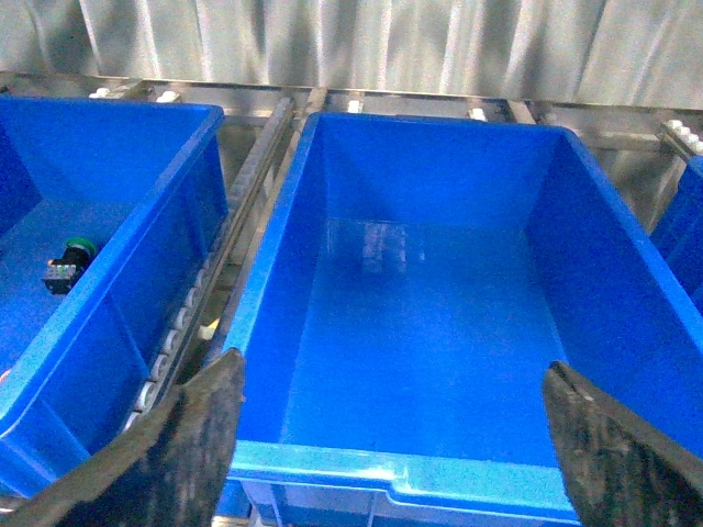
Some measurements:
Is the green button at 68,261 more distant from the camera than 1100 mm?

No.

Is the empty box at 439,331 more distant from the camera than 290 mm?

Yes.

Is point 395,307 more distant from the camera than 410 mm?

Yes.

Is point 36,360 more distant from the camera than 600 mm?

No.

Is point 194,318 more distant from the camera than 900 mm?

No.

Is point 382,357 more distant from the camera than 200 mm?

Yes.

